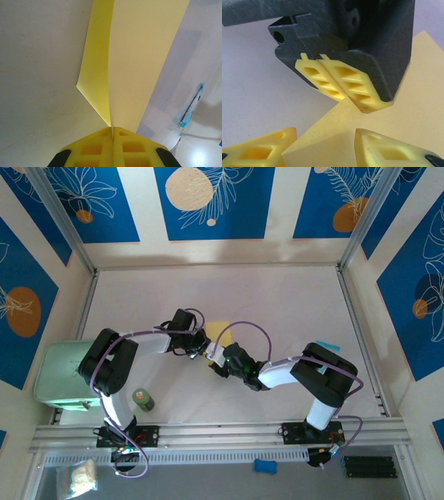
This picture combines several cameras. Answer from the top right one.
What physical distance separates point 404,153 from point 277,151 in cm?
5.1

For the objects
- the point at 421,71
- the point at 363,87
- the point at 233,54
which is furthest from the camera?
the point at 421,71

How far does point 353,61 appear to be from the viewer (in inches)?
2.45

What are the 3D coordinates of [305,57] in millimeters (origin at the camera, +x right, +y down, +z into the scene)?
(-13, -12, 77)

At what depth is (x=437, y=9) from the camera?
0.246m

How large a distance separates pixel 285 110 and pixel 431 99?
140 millimetres

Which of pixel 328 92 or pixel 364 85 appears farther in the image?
pixel 328 92

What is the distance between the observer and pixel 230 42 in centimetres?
13.3

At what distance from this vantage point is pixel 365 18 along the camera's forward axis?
0.064 m

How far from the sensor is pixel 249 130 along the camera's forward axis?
0.370 feet

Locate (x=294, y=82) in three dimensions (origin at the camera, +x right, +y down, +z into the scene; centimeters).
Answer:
(-3.1, -0.1, 13.6)

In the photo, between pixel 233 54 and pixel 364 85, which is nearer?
pixel 364 85

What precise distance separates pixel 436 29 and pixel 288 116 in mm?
215

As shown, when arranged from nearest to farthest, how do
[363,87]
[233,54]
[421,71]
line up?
1. [363,87]
2. [233,54]
3. [421,71]

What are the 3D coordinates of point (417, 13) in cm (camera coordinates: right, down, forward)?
(11.2, -9.3, 22.6)

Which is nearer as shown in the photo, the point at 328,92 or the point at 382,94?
the point at 382,94

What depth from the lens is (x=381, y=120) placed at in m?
0.145

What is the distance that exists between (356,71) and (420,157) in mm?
39

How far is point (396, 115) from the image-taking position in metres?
0.152

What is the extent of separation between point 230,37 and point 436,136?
0.196 meters

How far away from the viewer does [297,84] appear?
0.446ft

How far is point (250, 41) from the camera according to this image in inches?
5.46

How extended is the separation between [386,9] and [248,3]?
55 mm
